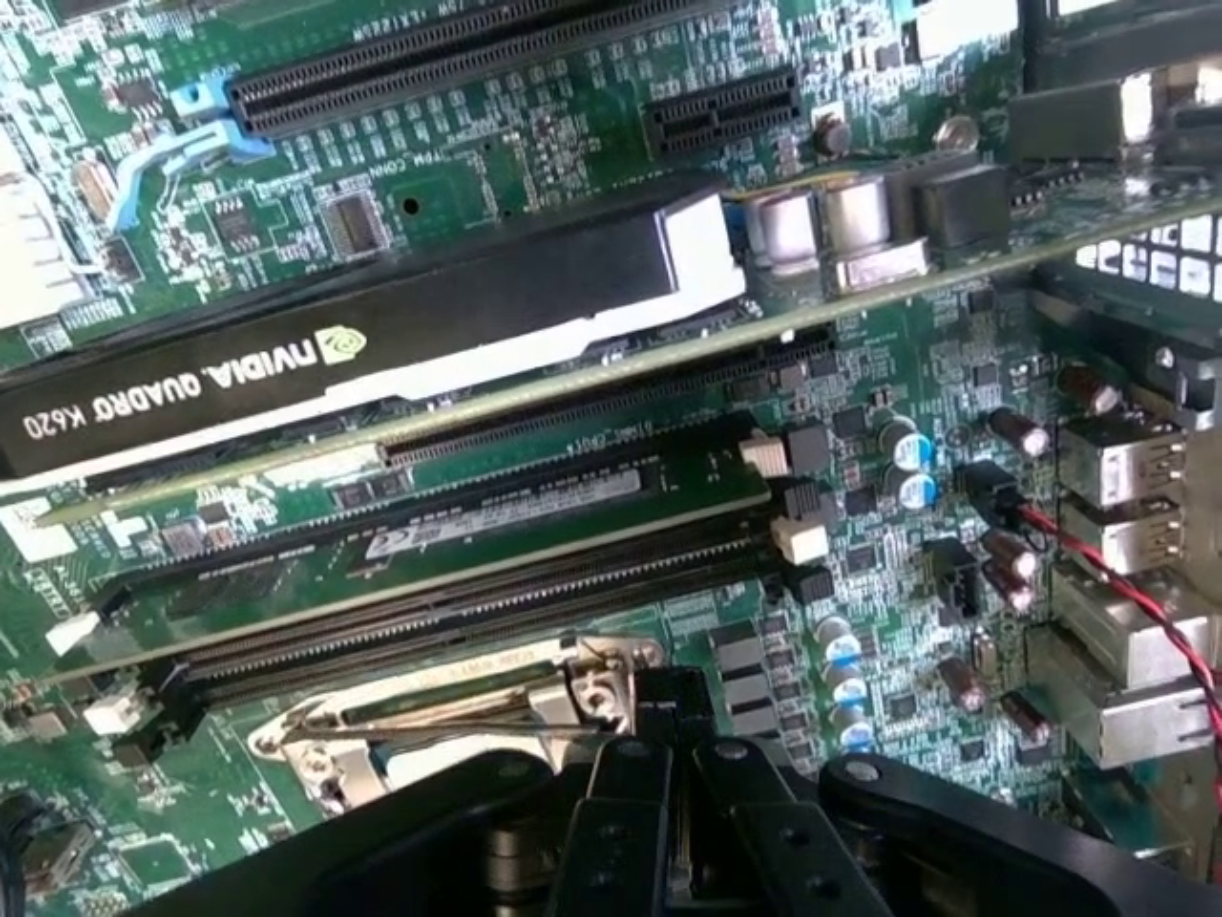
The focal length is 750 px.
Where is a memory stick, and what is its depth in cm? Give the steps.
Location: (480, 518)
Endpoints: (52, 646), (757, 471)
Size in the image = sqrt((757 - 52)**2 + (646 - 471)**2) = 726 px
True size ~ 13.9 cm
Distance = focal length * true size / size in the image = 750 * 13.9 / 726 = 14.4 cm
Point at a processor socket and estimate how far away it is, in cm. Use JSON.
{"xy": [461, 698], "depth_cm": 17.7}
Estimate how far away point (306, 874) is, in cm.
7.7
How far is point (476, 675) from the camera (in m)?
0.177
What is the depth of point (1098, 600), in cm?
15.9
